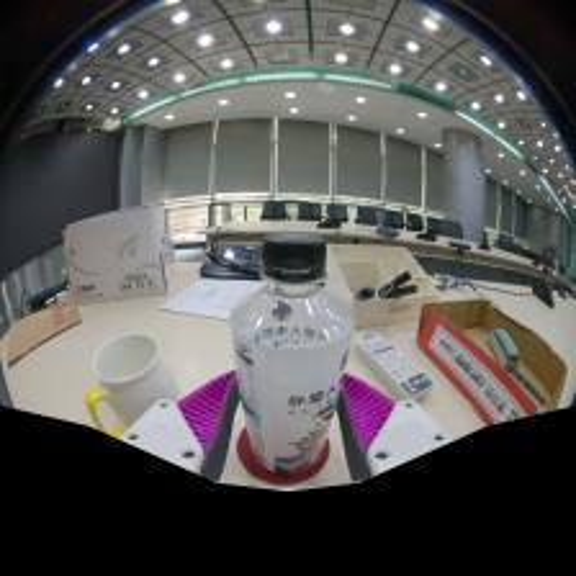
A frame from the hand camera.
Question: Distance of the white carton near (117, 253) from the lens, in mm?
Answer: 418

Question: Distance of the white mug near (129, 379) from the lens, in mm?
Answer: 137

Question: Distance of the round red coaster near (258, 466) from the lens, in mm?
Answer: 150

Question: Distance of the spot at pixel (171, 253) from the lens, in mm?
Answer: 633

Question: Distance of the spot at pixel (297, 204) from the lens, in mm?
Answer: 4661

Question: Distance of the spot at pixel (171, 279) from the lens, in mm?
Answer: 593

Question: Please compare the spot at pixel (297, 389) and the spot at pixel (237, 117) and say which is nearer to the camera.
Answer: spot at pixel (297, 389)

